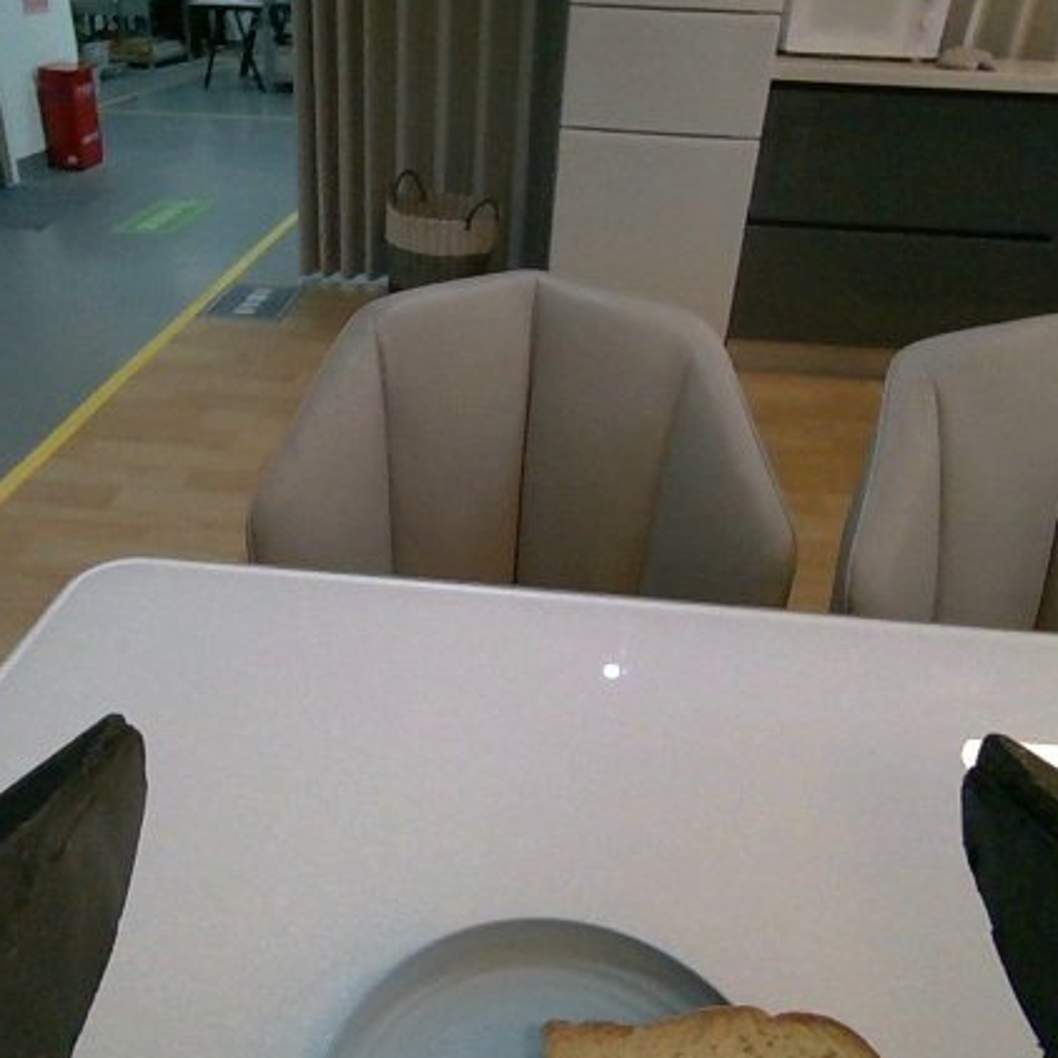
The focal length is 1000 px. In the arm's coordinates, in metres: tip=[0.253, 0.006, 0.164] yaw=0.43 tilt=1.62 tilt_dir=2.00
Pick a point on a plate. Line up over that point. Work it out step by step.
Plate: at (437, 1036)
Where the gripper would land: below the image
Offset right in the image ≈ -0.005 m
Offset up in the image ≈ 0.212 m
Image right, in the arm's axes = (cos(yaw), sin(yaw)) = (cos(0.43), sin(0.43)) = (0.909, 0.417)
Image up, in the arm's axes = (-sin(yaw), cos(yaw)) = (-0.417, 0.909)
Move = offset right × image right + offset up × image up = -0.005 × (0.909, 0.417) + 0.212 × (-0.417, 0.909) = (-0.093, 0.191) m
New position = tip + move = (0.253, 0.006) + (-0.093, 0.191) = (0.160, 0.197) m
Length of the move = √((-0.093)² + 0.191²) = 0.212 m
Lined up before moving (within 0.02 m)? 0.212 ≥ 0.02, so no
